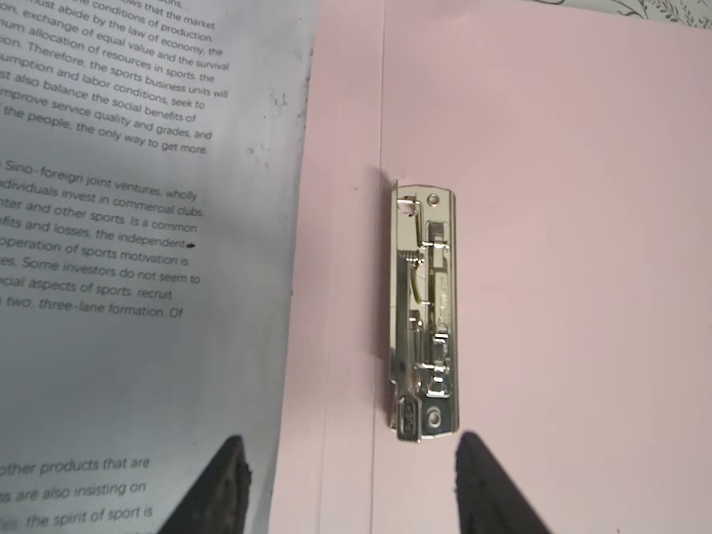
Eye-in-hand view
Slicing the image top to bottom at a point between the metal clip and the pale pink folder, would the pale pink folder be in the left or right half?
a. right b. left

a

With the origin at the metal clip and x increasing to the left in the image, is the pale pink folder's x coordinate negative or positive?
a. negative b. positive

a

